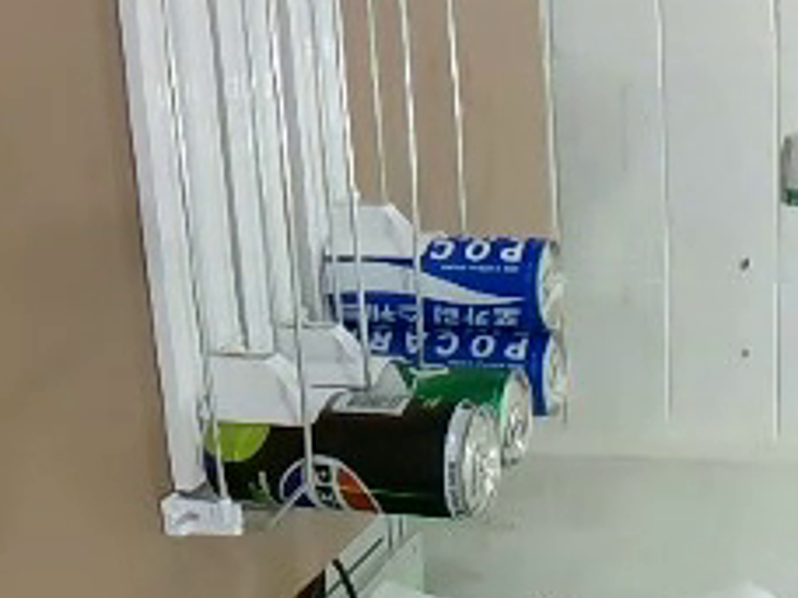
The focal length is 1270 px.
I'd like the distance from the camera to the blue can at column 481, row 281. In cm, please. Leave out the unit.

70.1

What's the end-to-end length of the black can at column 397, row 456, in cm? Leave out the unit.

13.5

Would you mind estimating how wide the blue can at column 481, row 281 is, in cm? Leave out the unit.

5.3

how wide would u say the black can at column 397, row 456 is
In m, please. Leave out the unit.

0.051

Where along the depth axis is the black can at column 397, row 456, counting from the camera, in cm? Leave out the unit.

56.4

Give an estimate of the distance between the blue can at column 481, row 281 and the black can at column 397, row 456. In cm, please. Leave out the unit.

17.3

